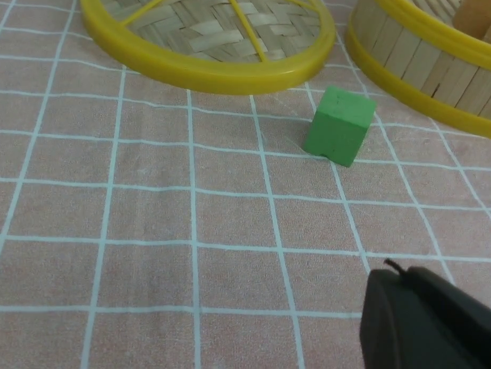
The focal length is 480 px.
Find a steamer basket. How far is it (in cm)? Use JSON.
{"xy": [217, 39], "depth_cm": 36.6}
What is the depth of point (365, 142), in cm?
34.4
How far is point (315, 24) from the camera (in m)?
0.42
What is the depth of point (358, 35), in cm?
41.7
